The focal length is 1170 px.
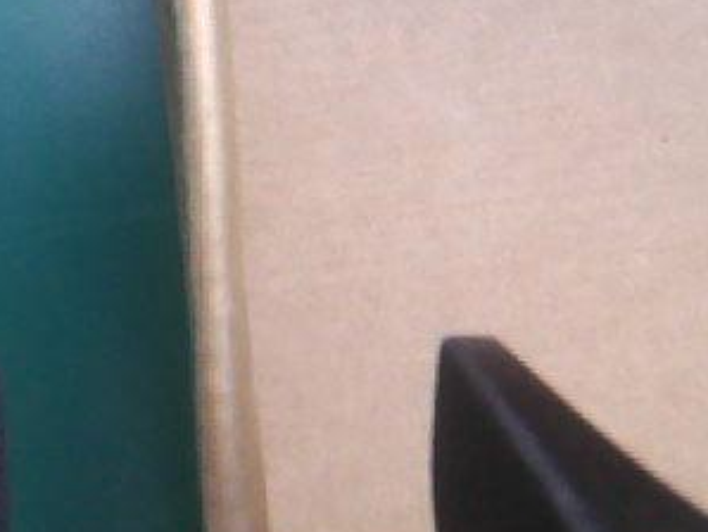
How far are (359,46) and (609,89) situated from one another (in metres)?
0.050

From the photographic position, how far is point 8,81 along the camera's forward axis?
220 millimetres

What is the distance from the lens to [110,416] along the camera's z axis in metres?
0.233

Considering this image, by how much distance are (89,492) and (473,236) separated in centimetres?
9.1

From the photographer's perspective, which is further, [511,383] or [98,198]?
[98,198]

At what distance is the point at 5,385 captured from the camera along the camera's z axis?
229 mm

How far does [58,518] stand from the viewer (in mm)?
234

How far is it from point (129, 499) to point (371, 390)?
0.053m

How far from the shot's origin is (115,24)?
0.725 feet

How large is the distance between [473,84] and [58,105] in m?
0.081

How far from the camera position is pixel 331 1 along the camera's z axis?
223mm

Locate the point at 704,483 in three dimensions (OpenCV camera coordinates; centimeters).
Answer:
(6.7, 4.1, 24.9)

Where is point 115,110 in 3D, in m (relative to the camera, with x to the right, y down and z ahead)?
(-0.046, -0.030, 0.224)

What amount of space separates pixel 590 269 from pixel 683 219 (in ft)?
0.068

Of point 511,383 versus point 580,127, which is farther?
point 580,127

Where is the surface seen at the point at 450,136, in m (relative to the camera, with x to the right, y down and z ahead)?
(0.019, -0.025, 0.231)

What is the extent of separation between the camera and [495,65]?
0.231 meters

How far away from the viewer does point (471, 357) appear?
0.114 metres

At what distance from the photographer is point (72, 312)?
0.229 metres

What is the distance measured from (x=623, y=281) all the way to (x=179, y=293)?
0.087 m
